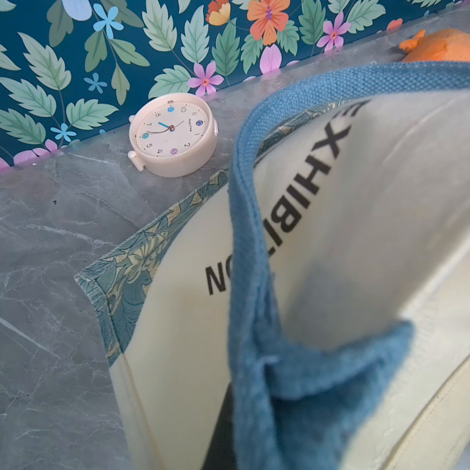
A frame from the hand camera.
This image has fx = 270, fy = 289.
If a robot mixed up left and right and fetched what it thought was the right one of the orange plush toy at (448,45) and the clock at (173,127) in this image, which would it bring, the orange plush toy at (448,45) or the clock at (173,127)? the clock
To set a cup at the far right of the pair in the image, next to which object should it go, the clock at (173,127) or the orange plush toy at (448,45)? the orange plush toy
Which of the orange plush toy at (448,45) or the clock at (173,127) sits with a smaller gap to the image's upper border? the orange plush toy
